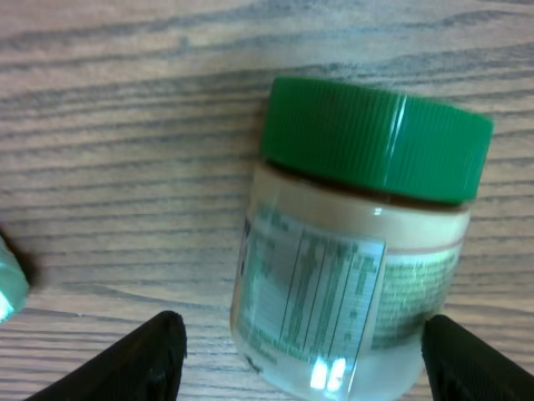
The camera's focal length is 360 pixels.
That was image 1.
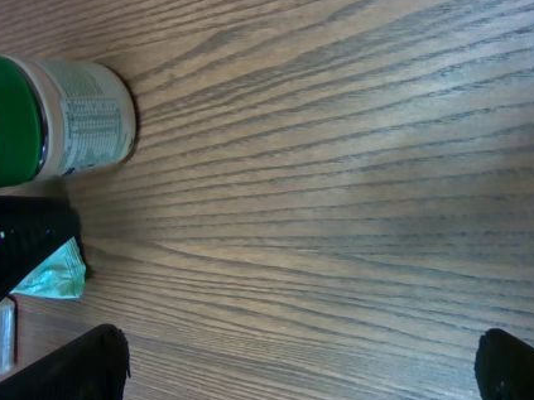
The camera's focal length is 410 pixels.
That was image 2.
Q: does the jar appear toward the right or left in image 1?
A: Right.
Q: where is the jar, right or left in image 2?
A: Left.
